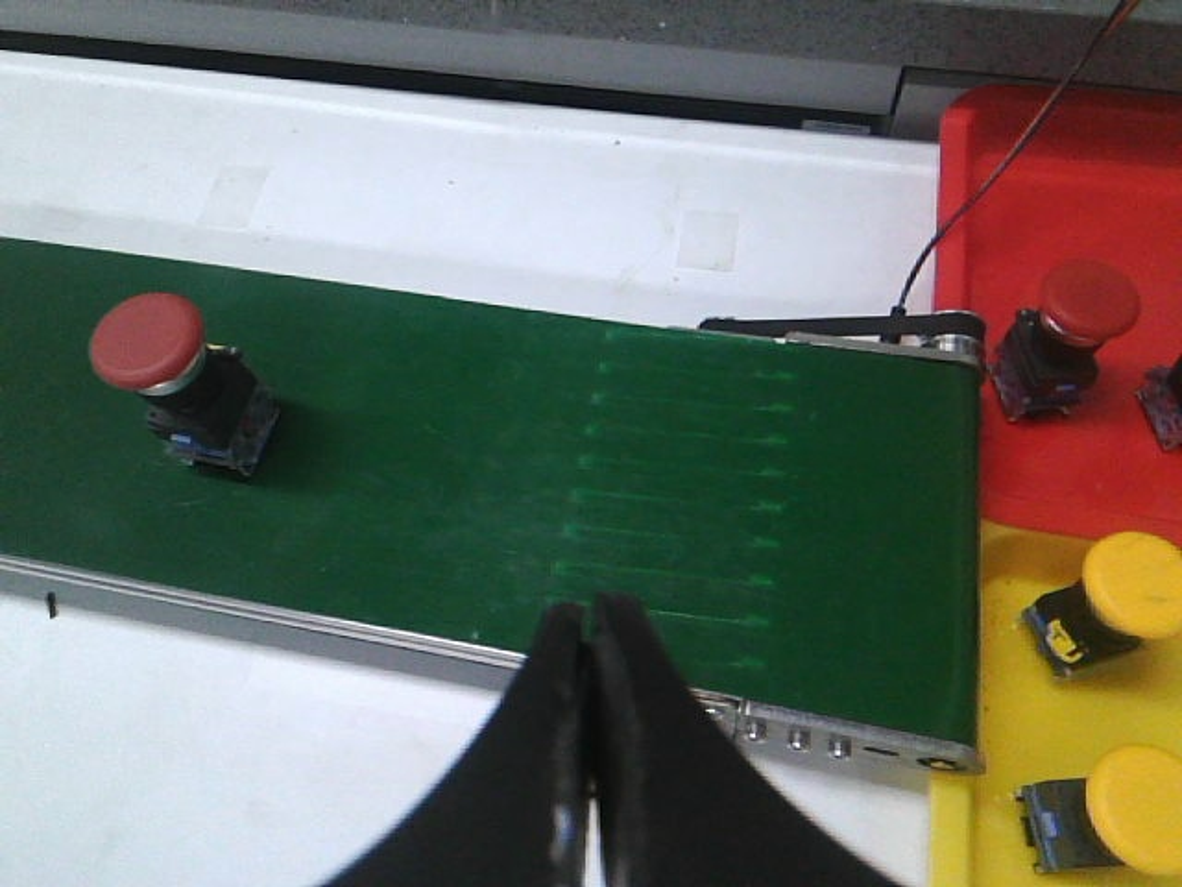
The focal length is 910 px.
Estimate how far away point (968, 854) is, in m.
0.316
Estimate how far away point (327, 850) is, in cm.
35.8
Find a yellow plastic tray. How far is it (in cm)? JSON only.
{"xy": [1048, 729], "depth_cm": 35.7}
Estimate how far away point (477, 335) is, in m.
0.385
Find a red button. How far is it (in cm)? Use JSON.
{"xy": [150, 337], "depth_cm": 30.8}
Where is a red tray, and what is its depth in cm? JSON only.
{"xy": [1094, 189], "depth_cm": 48.6}
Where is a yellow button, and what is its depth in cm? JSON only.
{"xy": [1131, 568], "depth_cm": 31.1}
